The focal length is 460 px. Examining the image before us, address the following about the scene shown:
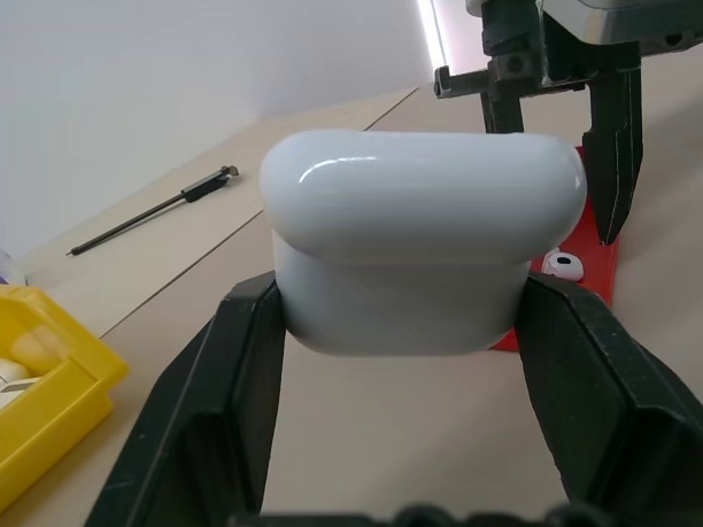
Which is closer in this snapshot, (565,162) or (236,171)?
(565,162)

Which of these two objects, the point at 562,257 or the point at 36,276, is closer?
the point at 562,257

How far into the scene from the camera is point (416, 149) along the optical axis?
7.1 cm

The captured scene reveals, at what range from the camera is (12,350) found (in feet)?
0.930

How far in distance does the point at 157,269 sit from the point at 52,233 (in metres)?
0.352

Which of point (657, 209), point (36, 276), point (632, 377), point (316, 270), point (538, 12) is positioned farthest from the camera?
point (36, 276)

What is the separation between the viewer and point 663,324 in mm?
170

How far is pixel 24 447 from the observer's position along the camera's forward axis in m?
0.199

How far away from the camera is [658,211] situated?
0.234 m

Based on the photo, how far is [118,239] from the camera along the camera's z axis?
54.2cm

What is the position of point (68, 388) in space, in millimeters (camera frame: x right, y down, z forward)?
(-136, 60, 216)

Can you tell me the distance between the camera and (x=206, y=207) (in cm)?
53.4

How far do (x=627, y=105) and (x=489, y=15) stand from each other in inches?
2.63

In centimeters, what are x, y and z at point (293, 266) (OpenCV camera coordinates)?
(-1.1, 0.1, 8.4)

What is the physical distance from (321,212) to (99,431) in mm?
227

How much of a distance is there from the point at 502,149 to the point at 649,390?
0.040m

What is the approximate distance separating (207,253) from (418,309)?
353 mm

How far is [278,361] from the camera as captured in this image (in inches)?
3.50

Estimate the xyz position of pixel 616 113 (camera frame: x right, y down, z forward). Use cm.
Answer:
(10.5, -6.0, 17.8)

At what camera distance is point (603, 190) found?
0.192 m

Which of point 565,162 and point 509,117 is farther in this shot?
point 509,117

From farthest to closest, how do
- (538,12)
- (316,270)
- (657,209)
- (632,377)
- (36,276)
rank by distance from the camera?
(36,276), (657,209), (538,12), (316,270), (632,377)

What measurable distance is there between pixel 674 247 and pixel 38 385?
0.995ft
